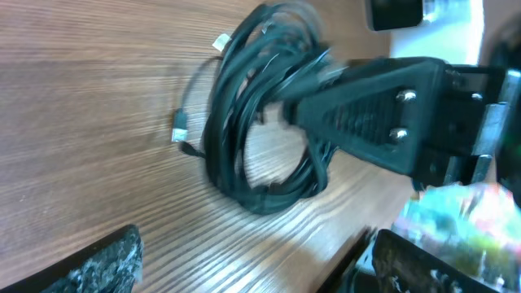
Question: What is the forward (approach-axis) distance from the jaw tips to the small plug in inches? Format: JSON
Answer: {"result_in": 6.6}

Question: Does the small plug sit on the left-hand side of the gripper in this picture? Format: JSON
Answer: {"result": true}

